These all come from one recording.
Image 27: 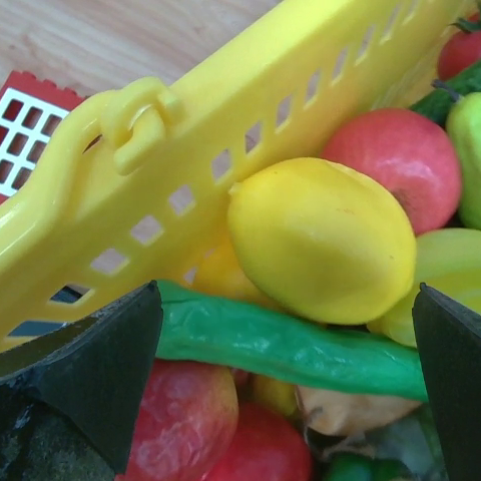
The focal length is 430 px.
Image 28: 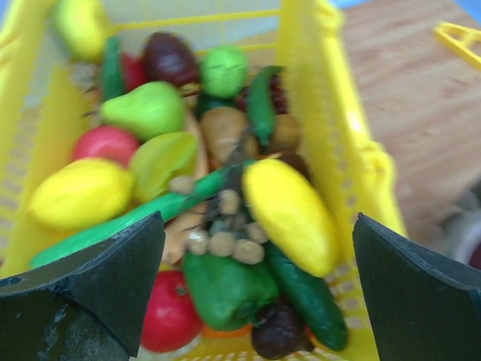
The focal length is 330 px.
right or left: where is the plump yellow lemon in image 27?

Right.

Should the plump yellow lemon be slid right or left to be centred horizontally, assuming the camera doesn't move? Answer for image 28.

Right.

